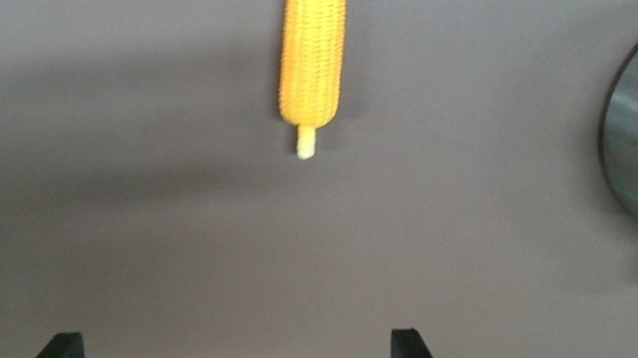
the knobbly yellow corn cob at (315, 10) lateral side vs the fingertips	Right.
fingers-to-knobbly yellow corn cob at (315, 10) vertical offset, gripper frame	13.7 cm up.
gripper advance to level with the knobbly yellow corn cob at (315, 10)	25.4 cm.
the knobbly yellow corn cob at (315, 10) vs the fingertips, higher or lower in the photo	Higher.
